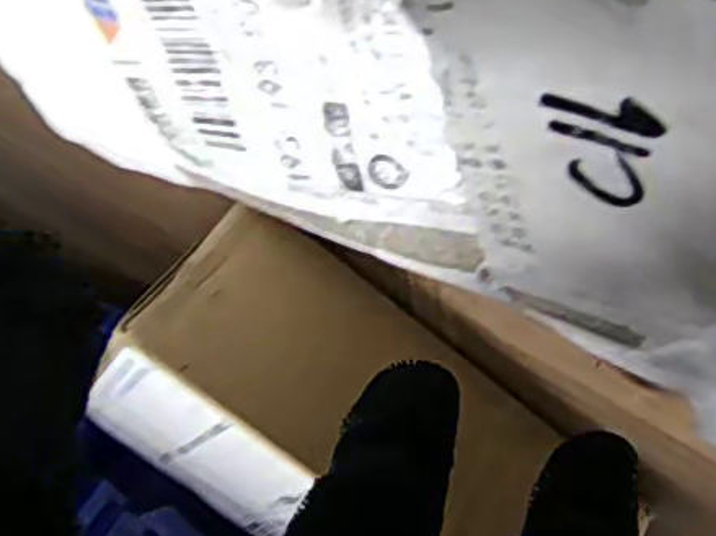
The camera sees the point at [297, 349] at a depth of 195 mm.
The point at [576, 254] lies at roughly 109 mm from the camera.
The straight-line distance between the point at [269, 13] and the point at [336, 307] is 83 mm.
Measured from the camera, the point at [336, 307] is 201 mm away.
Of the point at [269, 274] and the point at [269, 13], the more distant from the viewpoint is the point at [269, 274].
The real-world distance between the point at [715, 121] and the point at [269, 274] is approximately 130 mm.
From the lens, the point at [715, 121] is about 79 mm away.
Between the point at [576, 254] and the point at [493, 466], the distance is 106 mm.
